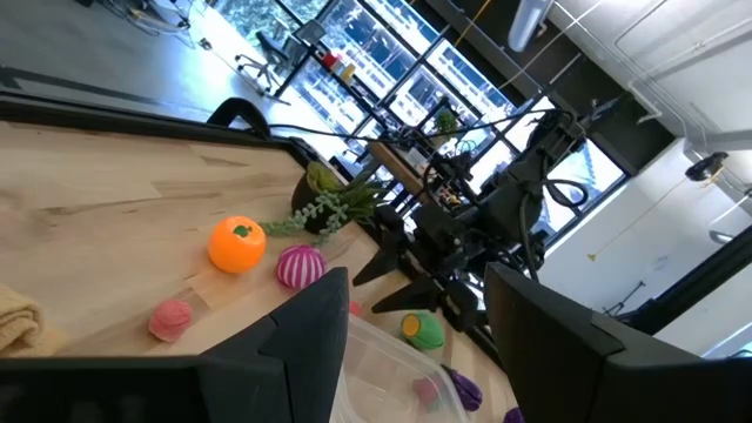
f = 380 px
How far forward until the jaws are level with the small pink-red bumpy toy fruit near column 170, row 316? 5.0 inches.
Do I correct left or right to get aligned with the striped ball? Left.
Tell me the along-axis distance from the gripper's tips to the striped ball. 10.7 inches.
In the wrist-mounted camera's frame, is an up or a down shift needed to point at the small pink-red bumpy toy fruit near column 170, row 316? Down.
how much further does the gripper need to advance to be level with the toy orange 8.9 inches.
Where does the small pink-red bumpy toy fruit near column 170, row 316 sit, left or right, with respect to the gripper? Left.
